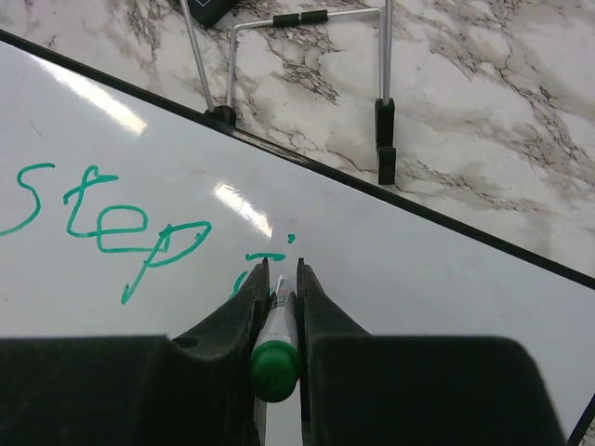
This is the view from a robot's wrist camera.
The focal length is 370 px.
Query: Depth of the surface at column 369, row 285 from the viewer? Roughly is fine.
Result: Around 19 centimeters.
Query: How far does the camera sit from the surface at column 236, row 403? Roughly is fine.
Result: Around 7 centimeters.
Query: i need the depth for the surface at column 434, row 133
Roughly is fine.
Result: Around 32 centimeters.
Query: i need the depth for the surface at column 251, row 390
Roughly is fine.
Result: Around 8 centimeters.
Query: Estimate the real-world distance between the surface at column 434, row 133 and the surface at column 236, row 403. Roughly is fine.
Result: Around 30 centimeters.
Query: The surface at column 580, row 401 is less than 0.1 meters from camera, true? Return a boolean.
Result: False
